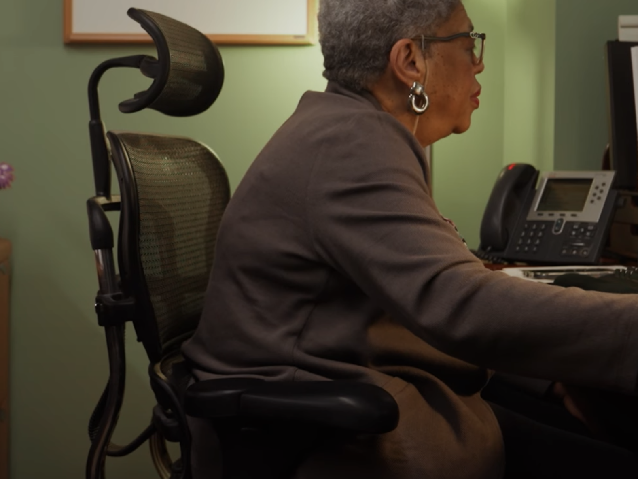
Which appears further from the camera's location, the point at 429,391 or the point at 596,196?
the point at 596,196

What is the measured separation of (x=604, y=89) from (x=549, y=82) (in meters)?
0.13

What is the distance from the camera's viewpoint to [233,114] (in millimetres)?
2467

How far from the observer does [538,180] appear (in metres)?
2.22

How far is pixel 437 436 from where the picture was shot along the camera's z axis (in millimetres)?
1175

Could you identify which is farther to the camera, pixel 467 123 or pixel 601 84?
pixel 601 84

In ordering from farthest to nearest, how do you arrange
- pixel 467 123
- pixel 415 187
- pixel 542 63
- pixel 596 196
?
pixel 542 63 → pixel 596 196 → pixel 467 123 → pixel 415 187

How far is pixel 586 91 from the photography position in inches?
90.1

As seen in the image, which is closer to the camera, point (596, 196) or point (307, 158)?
point (307, 158)

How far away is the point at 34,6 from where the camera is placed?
2.37m

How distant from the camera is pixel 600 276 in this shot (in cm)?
149

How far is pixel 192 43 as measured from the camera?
4.59 ft

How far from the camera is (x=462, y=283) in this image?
1094 millimetres

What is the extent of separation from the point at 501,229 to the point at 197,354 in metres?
1.02

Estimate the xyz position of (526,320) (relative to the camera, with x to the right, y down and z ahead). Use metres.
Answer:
(0.23, 0.09, 1.08)

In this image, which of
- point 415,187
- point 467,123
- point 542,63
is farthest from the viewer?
point 542,63

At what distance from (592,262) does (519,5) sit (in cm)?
88

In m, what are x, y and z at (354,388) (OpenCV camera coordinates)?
(0.04, 0.17, 1.07)

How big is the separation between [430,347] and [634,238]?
0.82m

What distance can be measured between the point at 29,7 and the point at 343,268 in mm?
1594

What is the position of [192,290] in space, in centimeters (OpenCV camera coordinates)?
(-21, 8, 147)

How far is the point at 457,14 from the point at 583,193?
780 millimetres

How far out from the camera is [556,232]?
2003 millimetres
